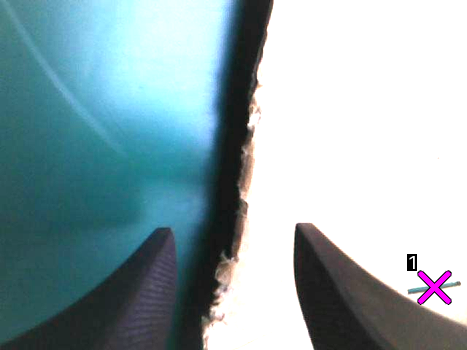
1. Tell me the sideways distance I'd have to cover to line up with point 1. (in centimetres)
Maybe 14.4 centimeters right.
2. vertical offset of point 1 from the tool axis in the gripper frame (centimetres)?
10.7 centimeters down in the wrist view.
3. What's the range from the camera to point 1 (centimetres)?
I'd estimate 25.9 centimeters.
